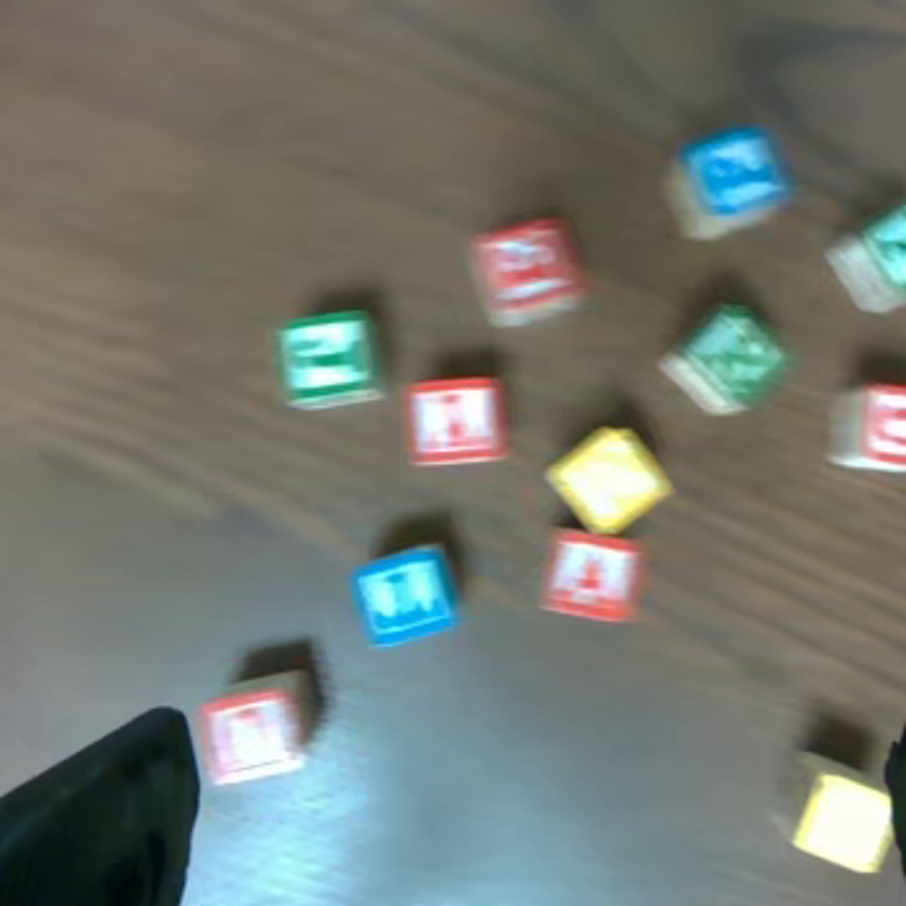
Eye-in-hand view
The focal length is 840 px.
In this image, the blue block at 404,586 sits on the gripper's left.
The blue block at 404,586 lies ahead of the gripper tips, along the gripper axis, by 18.6 centimetres.
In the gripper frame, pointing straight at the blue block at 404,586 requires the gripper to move down.
